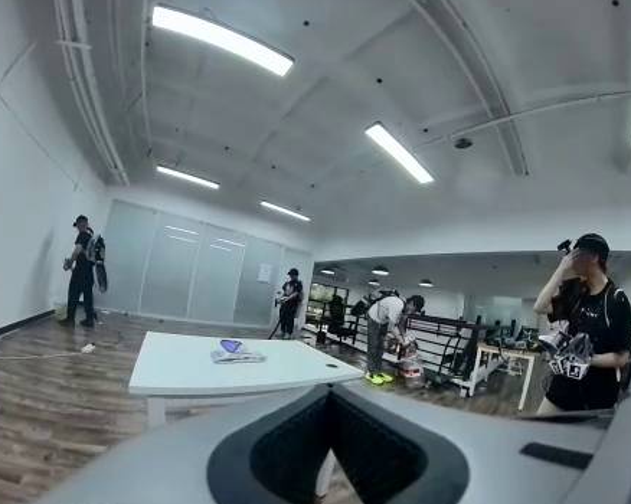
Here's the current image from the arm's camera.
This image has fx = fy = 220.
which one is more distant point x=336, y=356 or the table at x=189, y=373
point x=336, y=356

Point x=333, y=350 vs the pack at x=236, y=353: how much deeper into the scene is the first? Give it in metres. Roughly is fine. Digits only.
3.2

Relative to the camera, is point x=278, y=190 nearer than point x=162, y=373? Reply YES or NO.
NO

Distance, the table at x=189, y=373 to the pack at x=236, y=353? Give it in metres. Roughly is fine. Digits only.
0.2

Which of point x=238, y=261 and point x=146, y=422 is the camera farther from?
point x=238, y=261

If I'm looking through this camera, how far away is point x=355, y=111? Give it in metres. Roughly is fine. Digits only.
2.9

